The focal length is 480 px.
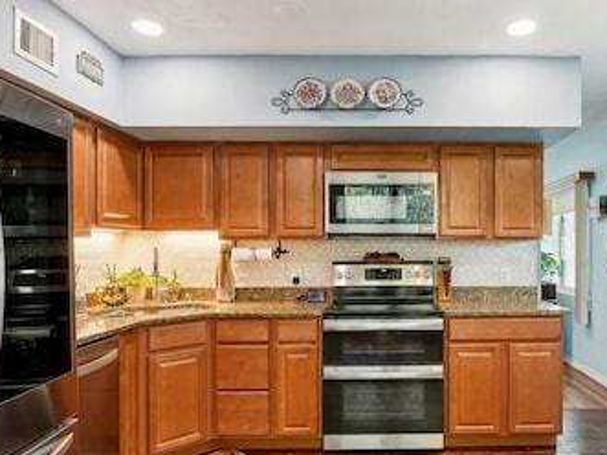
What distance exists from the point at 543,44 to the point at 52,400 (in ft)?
10.2

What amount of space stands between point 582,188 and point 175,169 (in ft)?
14.1

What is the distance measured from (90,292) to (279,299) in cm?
127

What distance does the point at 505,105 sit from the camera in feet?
9.93

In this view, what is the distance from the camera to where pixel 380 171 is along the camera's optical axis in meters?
3.42

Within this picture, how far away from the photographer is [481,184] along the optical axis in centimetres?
336

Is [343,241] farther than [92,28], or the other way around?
[343,241]

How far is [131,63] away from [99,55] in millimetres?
280

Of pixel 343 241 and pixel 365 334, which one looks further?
pixel 343 241

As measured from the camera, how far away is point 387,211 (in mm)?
3381

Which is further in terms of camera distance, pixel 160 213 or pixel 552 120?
pixel 160 213

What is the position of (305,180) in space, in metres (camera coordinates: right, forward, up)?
(0.05, 3.56, 0.34)

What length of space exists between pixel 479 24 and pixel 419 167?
1069 millimetres

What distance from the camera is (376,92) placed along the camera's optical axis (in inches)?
124

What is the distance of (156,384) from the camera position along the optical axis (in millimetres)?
3030

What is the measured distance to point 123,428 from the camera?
9.44ft

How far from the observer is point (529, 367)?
9.71 ft

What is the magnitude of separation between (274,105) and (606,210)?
3.57 meters

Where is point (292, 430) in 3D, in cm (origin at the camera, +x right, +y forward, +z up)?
(-4, 318, -134)

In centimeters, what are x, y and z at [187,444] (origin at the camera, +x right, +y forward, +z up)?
(-69, 315, -137)

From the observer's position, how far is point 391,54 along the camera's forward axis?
124 inches
